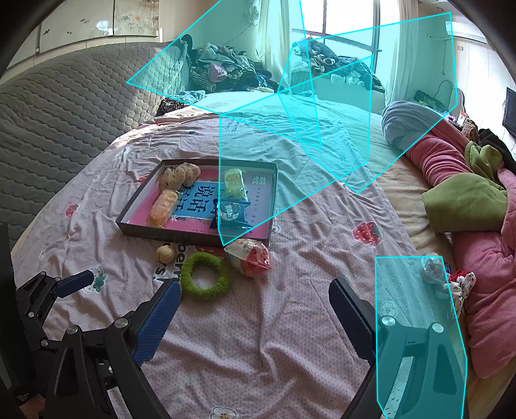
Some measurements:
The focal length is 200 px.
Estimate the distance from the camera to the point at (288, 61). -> The depth of the point at (288, 61) is 69.2 in.
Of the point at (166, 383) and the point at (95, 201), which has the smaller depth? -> Between the point at (166, 383) and the point at (95, 201), the one that comes first in depth is the point at (166, 383).
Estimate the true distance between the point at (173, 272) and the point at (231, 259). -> In the real scene, the point at (173, 272) and the point at (231, 259) are separated by 4.1 in, point to point.
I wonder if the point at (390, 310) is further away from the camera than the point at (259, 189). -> nope
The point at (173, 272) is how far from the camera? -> The distance from the camera to the point at (173, 272) is 11.5 in.
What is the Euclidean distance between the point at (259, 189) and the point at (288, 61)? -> The direct distance between the point at (259, 189) and the point at (288, 61) works out to 93.0 in.
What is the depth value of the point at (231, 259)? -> The camera is separated from the point at (231, 259) by 10.6 in.
